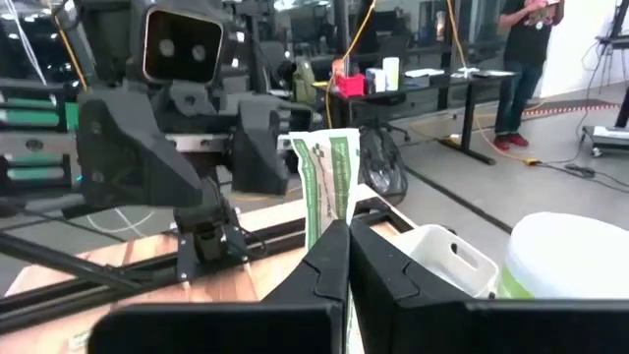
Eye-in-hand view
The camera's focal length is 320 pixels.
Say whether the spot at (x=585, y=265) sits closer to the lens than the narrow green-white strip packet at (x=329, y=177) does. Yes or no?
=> No
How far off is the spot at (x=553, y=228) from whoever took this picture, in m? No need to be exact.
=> Measured from the camera, the spot at (x=553, y=228) is 0.28 metres away.
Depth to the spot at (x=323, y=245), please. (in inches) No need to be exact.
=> The spot at (x=323, y=245) sits 3 inches from the camera.
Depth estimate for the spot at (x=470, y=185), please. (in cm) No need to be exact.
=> The estimated depth of the spot at (x=470, y=185) from the camera is 257 centimetres.
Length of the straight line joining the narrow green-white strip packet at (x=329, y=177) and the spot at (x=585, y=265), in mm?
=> Taking depth into account, the narrow green-white strip packet at (x=329, y=177) and the spot at (x=585, y=265) are 243 millimetres apart.
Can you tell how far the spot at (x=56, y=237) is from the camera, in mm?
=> The spot at (x=56, y=237) sits 2190 millimetres from the camera.
